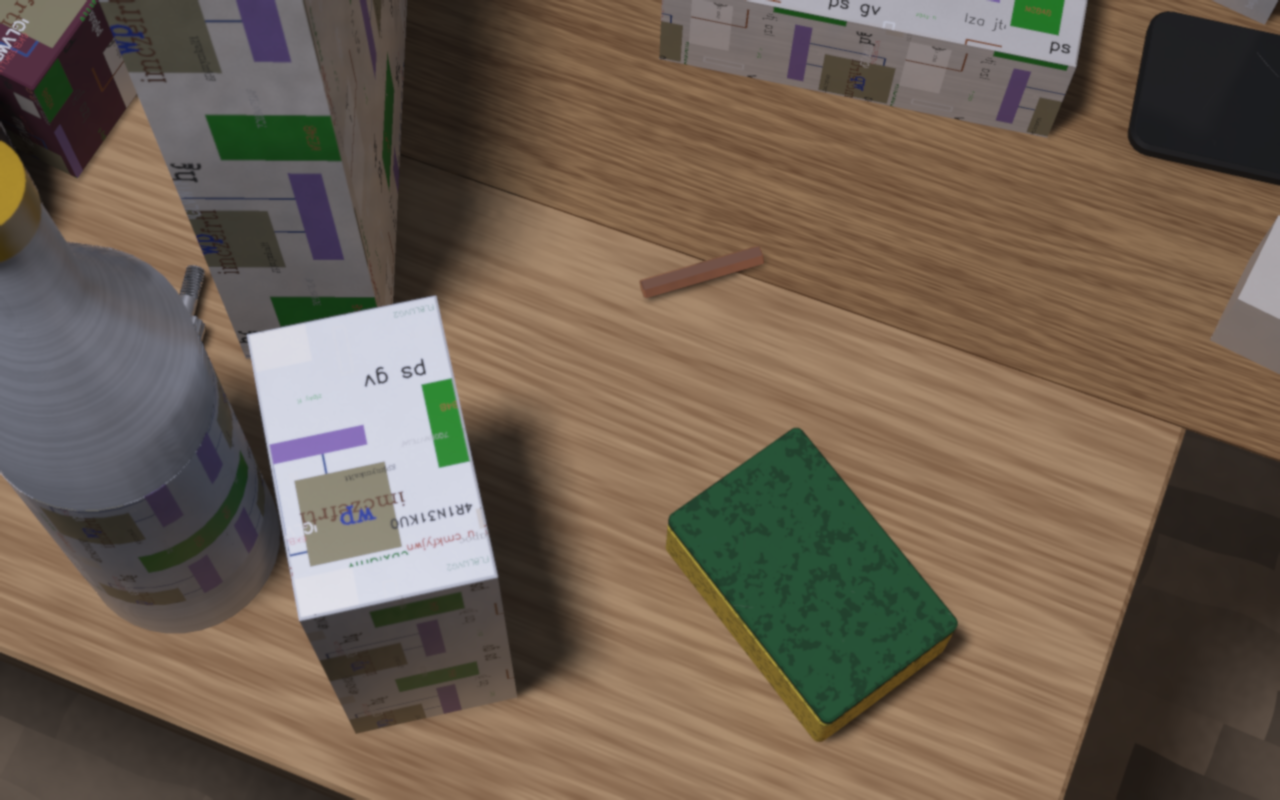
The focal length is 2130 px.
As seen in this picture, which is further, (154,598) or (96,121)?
(96,121)

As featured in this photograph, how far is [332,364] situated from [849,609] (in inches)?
8.71

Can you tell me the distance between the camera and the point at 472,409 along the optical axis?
85.0cm

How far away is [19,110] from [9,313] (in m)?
0.280

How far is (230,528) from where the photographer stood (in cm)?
75.2

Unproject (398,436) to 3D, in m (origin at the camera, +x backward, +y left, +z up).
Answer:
(-0.674, 0.076, -0.012)

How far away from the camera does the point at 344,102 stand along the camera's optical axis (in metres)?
0.702

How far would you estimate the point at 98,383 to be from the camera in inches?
24.51

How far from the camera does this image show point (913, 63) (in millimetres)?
865

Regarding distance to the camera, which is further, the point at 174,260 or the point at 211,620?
the point at 174,260

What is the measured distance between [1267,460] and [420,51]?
1053 mm

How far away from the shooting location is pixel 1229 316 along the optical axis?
841 millimetres

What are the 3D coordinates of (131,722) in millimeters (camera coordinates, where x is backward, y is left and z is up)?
(-1651, 394, -250)

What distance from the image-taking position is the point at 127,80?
88.2cm

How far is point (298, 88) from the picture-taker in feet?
2.137

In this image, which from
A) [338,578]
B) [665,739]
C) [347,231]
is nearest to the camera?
[338,578]

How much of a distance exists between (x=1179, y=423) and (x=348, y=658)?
1.157 ft
